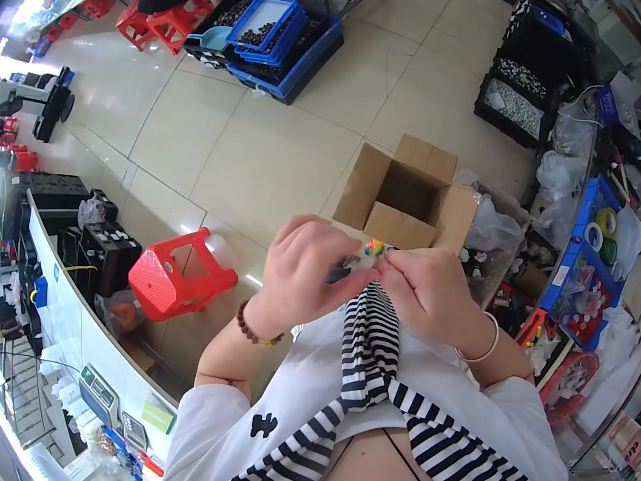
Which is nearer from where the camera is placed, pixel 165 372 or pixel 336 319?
pixel 336 319

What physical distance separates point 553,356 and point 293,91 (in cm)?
175.0

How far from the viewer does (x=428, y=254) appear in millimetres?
194

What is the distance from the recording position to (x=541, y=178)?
96.4 centimetres

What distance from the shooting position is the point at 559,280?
58.7 centimetres

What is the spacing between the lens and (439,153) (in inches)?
37.18

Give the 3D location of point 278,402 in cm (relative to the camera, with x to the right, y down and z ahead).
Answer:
(-3.8, 13.9, 19.3)

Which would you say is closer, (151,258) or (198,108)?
(151,258)

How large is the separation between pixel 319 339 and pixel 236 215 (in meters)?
1.29

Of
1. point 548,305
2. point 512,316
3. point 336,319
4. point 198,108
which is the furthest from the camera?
point 198,108

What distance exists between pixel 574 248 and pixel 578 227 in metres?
0.09

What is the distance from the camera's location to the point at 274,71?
1187 millimetres

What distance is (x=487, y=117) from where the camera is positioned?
1.21 m

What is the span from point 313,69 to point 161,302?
1433mm

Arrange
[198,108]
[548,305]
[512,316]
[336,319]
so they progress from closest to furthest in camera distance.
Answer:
[336,319]
[548,305]
[512,316]
[198,108]

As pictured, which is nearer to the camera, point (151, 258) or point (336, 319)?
point (336, 319)

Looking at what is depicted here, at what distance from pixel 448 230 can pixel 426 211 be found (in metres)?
0.20

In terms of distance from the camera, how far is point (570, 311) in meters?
0.61

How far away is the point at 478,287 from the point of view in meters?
1.09

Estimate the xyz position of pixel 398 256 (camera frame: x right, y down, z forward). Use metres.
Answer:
(0.064, 0.013, 0.208)

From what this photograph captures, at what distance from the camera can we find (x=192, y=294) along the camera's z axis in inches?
44.55

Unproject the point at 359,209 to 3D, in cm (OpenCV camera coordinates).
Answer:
(14.8, -11.9, 98.1)

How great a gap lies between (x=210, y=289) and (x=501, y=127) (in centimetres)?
190.1
